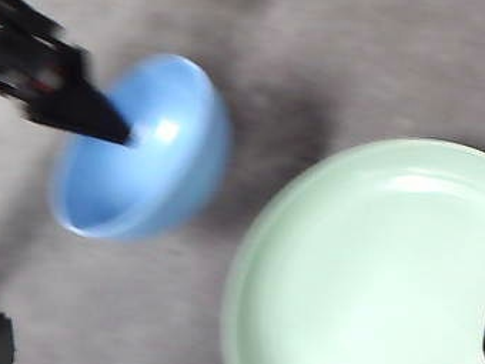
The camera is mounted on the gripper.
If the robot shifts sideways to the camera's right, does it go away from or toward the plate at [408, 310]?
A. away from
B. toward
B.
Rotate the picture 90 degrees clockwise: which edge, bottom or top, is the bowl at [139, 159] now closer to?
A. bottom
B. top
B.
Say the bowl at [139, 159] is blown rightward. Does it drift toward the middle or the edge of the image?
A. the edge
B. the middle
B.
